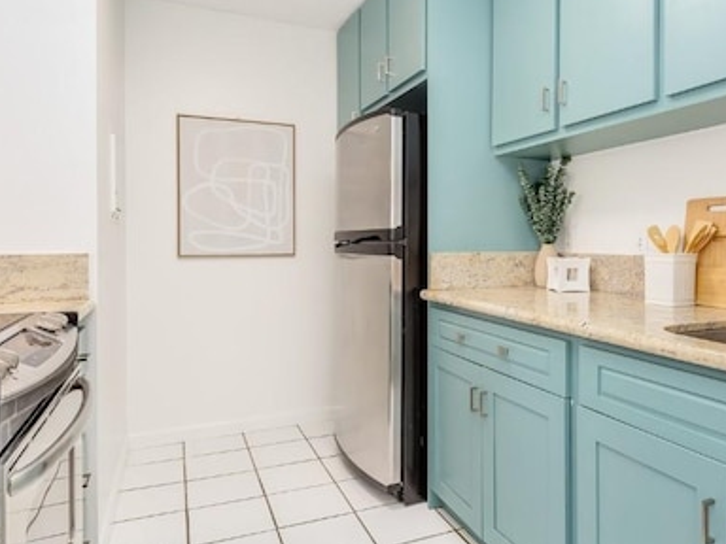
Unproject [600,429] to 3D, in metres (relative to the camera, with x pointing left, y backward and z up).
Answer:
(-0.59, -1.33, -0.39)

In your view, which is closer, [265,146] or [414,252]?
[414,252]

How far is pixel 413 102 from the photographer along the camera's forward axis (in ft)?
8.39

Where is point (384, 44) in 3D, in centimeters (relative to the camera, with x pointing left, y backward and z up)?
(-11, -262, 111)

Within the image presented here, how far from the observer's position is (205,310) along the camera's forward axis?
329cm

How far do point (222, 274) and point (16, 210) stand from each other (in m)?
1.43

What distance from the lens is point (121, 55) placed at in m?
2.92

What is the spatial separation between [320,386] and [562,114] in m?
2.27

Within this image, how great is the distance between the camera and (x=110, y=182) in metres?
2.32

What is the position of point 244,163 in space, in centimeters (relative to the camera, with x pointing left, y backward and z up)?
(66, -326, 63)

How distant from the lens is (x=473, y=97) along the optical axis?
88.7 inches

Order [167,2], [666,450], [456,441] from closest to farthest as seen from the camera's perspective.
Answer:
1. [666,450]
2. [456,441]
3. [167,2]

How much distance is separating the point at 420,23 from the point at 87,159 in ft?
4.43

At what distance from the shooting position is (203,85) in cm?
319

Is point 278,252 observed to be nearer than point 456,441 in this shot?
No

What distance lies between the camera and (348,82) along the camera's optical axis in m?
3.20

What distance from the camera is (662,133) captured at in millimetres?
1773

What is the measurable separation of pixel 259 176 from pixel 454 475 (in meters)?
2.02

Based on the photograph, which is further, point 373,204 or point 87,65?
point 373,204

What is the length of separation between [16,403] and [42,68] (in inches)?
53.3

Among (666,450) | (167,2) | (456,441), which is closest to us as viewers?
(666,450)

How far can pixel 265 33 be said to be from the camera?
10.7 feet

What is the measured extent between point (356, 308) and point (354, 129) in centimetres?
83
